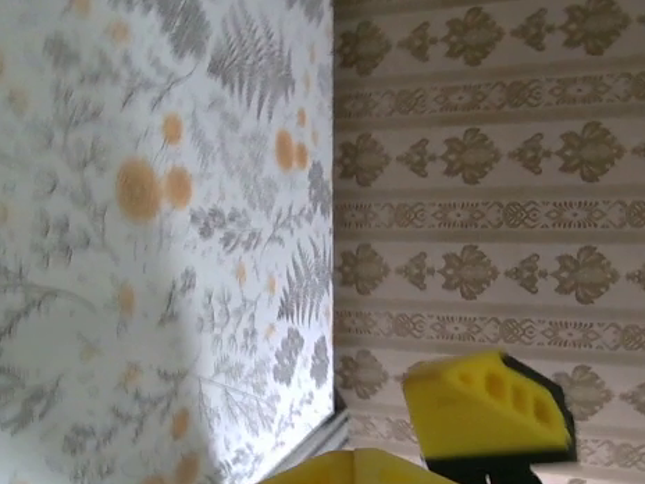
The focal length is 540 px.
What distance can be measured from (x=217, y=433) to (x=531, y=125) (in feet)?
1.59

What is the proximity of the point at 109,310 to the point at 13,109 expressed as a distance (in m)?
0.12

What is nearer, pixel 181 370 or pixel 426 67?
pixel 181 370

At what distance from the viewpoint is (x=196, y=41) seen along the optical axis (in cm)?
39.8

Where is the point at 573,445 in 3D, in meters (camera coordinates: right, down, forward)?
(0.093, 0.075, 0.190)

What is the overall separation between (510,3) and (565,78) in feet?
0.36

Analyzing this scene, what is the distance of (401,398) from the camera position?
0.69m

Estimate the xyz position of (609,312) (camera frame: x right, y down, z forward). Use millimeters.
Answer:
(333, 81, 607)

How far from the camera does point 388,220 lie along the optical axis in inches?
27.38

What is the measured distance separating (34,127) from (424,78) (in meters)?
0.51

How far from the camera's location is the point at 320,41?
0.62 meters

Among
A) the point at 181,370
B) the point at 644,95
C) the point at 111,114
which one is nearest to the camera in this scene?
the point at 111,114

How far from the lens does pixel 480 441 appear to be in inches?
7.70

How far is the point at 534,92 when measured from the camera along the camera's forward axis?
63.1 cm

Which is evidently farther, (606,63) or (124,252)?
(606,63)

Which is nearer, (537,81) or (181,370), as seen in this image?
(181,370)

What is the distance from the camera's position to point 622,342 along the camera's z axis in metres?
0.60

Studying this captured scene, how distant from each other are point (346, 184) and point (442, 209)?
0.425 feet

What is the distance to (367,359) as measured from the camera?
0.71 meters

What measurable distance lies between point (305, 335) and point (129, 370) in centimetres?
27.5

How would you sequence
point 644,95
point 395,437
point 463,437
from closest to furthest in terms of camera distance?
point 463,437, point 644,95, point 395,437

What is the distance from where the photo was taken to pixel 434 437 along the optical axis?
0.20m

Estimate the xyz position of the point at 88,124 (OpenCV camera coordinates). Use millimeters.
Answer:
(-127, -63, 303)
